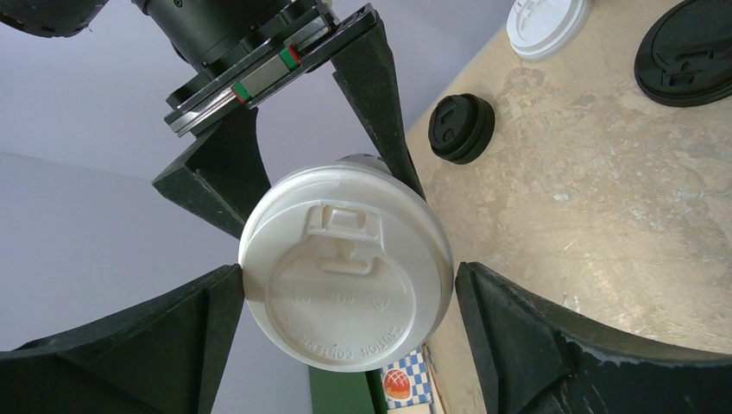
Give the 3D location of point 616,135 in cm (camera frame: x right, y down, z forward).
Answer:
(22.1, -6.7, 33.1)

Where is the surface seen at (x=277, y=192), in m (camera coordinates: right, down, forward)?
(-0.035, -0.007, 0.137)

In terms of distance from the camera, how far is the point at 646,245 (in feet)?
0.970

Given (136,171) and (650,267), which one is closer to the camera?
(650,267)

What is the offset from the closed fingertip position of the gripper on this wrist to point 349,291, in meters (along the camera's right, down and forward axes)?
(-0.001, 0.006, -0.006)

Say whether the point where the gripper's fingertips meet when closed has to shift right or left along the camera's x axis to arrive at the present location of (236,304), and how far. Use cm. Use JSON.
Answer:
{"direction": "left", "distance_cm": 4.3}

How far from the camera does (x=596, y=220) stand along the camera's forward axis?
1.093ft

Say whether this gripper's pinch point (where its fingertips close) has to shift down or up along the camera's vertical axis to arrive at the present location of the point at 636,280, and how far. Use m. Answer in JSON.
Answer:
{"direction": "down", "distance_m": 0.032}

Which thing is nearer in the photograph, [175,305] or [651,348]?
[651,348]

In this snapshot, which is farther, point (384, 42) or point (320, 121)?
point (320, 121)

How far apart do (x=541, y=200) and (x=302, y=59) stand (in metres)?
0.322

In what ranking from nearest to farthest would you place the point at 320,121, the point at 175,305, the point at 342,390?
the point at 175,305 → the point at 342,390 → the point at 320,121

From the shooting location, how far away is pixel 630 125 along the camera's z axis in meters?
0.324

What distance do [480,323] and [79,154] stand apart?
74.4 centimetres

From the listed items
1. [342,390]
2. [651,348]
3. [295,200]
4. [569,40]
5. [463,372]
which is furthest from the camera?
[342,390]

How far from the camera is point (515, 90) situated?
1.444 ft

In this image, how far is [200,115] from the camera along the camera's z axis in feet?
0.503

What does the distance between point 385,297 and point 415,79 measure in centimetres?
50.6

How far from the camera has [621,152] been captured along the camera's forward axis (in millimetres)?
326

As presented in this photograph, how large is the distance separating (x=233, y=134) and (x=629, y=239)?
31.7 cm

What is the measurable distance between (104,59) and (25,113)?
175mm

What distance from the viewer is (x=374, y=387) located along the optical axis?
0.506m

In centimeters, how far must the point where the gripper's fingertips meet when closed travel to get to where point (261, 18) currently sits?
11.0

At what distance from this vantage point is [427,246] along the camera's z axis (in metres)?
0.133

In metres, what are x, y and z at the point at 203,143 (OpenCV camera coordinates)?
(-0.080, -0.032, 0.176)

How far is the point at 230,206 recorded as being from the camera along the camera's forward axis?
6.78 inches

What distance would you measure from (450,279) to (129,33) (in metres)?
0.525
